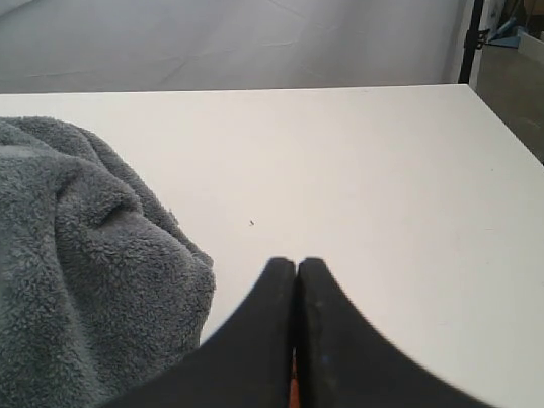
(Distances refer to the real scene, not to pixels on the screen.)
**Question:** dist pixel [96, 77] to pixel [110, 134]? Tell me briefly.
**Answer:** About 677 millimeters, straight-line.

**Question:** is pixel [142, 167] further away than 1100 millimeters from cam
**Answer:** no

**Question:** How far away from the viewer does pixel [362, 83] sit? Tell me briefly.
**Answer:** Maybe 1217 millimeters.

